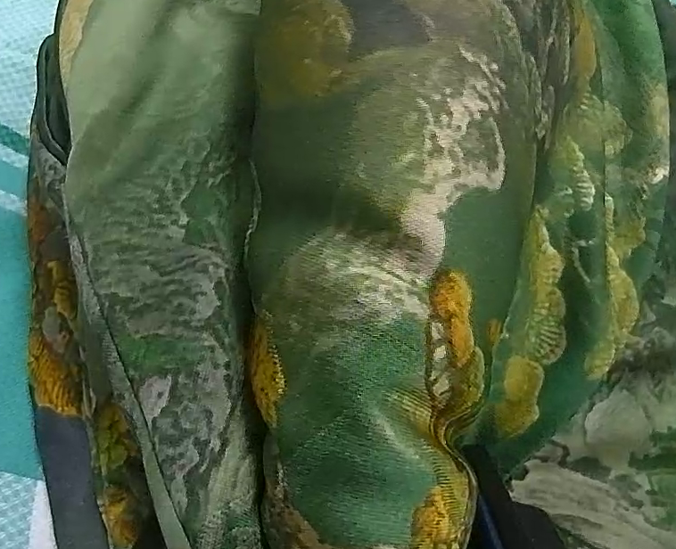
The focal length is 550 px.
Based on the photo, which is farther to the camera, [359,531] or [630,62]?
[630,62]

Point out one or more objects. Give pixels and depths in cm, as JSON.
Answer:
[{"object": "large green garment", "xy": [434, 233], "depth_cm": 7.6}]

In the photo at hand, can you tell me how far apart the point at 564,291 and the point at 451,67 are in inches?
2.03

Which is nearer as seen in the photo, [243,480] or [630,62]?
[243,480]

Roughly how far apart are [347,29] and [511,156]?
0.107ft

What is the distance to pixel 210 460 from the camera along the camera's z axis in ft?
0.254

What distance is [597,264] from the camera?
10.6 centimetres

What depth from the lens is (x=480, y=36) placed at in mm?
84

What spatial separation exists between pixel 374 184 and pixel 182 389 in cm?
4.2

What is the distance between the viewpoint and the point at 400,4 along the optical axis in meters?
0.082

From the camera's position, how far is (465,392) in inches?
3.10

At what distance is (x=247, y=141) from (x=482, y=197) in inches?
1.67

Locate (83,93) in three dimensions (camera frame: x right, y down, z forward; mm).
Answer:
(-47, -35, 92)

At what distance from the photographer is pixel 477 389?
0.080 meters

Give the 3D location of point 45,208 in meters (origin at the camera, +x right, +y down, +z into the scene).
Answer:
(-0.065, -0.016, 0.111)

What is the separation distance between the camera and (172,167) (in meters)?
0.091

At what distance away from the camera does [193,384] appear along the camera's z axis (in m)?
0.081

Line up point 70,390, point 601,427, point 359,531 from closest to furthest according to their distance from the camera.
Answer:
point 359,531 → point 70,390 → point 601,427
